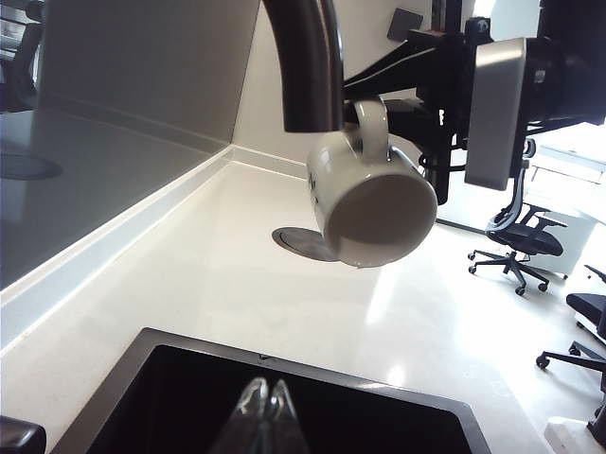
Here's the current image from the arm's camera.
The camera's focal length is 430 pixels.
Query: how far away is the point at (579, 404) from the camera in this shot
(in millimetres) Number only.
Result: 1945
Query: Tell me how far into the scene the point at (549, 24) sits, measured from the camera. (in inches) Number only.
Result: 11.5
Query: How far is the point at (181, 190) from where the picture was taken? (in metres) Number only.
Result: 0.906
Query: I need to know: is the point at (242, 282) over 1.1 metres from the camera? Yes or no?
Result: No.
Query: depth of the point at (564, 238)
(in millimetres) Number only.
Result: 3466
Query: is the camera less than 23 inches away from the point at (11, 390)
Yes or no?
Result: Yes.
